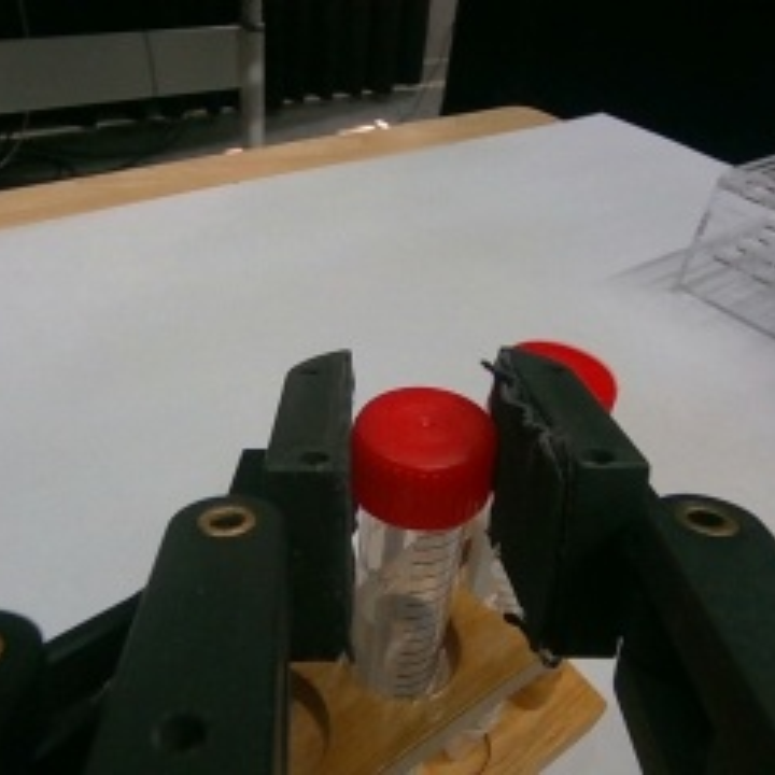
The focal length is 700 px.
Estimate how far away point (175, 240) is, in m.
0.415
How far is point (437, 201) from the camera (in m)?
0.491
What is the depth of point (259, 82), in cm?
179.6
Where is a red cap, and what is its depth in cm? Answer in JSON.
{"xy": [421, 427], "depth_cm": 9.1}
